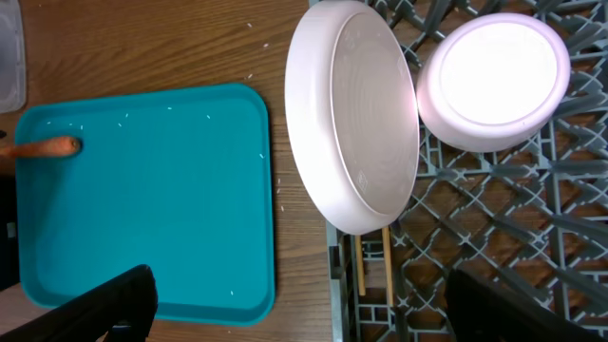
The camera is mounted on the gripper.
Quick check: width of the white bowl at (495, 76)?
100 millimetres.
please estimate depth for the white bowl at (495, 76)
237 millimetres.
